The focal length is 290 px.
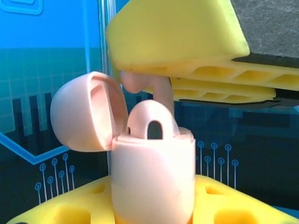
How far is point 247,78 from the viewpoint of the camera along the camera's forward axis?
3.37 inches

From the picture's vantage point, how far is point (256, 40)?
6.6 centimetres

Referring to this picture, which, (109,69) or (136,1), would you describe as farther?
(109,69)

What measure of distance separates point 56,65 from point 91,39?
6.02 inches

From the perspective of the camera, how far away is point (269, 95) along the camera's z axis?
0.357ft

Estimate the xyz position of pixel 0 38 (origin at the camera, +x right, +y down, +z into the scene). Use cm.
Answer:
(-29.9, -14.8, 56.7)

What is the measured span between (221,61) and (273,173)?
72.1 centimetres

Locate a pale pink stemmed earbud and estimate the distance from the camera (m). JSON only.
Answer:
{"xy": [155, 85], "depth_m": 0.090}

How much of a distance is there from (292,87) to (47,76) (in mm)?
662

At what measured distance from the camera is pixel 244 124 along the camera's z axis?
0.723 metres

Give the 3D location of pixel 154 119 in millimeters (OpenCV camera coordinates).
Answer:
(1, 2, 68)

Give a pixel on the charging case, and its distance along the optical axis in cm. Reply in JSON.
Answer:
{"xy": [151, 192], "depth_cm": 6.3}

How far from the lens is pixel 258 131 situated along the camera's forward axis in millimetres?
710

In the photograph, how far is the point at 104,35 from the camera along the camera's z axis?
82.4 cm

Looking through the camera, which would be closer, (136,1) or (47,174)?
(136,1)

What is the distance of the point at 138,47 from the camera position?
7.9 centimetres

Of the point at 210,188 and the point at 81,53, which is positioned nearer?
the point at 210,188

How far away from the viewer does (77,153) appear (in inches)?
31.03

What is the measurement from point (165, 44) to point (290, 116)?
676 millimetres
